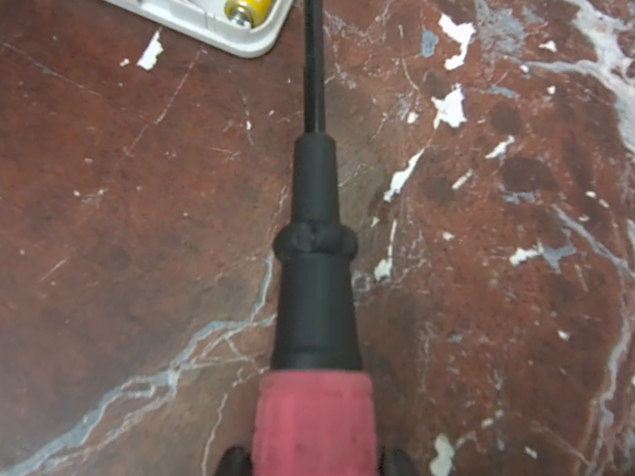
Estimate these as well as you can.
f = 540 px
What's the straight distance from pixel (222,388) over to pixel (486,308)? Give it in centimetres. 6.5 centimeters
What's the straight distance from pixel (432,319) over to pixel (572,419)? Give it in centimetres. 3.8 centimeters
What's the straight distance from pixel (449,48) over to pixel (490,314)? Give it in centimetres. 7.1 centimeters
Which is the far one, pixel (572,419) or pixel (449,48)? pixel (449,48)
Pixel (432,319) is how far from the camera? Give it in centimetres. 13.3 centimeters
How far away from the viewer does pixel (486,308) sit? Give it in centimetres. 13.5 centimeters
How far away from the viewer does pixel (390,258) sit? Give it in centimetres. 13.5 centimeters
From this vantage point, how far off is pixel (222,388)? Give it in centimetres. 12.4 centimeters
